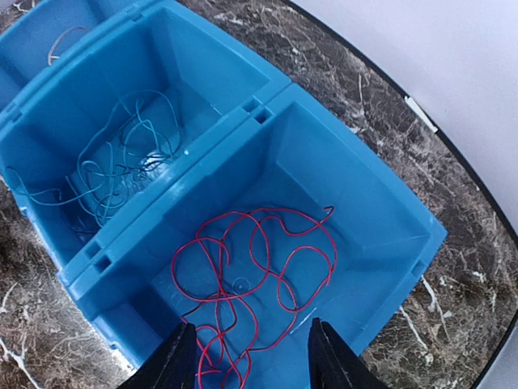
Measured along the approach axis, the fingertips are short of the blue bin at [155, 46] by 0.212 m.
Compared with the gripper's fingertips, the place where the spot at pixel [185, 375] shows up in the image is lower.
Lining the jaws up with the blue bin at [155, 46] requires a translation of 0.095 m to the left and 0.117 m up.
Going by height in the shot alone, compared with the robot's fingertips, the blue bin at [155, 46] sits higher.
